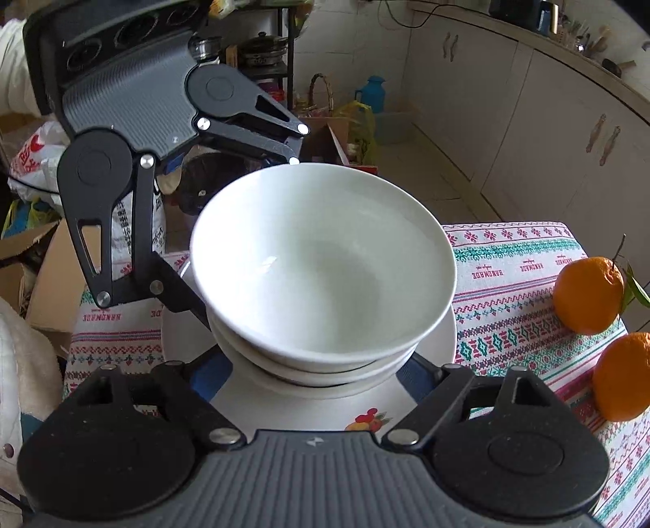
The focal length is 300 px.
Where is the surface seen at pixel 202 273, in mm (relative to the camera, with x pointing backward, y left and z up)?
(-100, 39, 2)

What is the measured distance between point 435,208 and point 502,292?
1058 millimetres

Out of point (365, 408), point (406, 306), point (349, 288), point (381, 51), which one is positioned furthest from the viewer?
point (381, 51)

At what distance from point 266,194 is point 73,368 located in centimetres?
21.2

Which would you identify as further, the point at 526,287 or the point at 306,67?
the point at 306,67

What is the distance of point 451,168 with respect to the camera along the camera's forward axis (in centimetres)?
126.0

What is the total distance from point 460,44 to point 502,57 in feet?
0.891

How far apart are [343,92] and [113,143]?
166.5 cm

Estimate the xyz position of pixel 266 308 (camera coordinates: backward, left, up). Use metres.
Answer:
(-0.132, 0.021, -0.013)

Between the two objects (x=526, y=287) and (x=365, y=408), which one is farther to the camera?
(x=526, y=287)

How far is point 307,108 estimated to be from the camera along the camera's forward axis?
113.6 cm

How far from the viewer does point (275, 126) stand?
16.9cm

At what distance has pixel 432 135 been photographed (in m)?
1.351

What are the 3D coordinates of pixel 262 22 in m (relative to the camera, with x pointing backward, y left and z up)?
(-1.061, 0.257, 1.254)

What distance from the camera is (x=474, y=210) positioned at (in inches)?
46.38

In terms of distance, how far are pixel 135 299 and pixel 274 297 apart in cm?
6.7

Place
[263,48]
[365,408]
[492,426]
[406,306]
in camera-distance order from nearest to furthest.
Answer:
[492,426] → [406,306] → [365,408] → [263,48]

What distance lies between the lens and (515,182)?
0.906m

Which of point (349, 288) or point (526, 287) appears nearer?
point (349, 288)

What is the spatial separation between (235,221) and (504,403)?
0.121m

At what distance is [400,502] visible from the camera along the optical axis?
1.45 inches

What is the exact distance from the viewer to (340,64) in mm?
1314

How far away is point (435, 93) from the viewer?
3.966ft
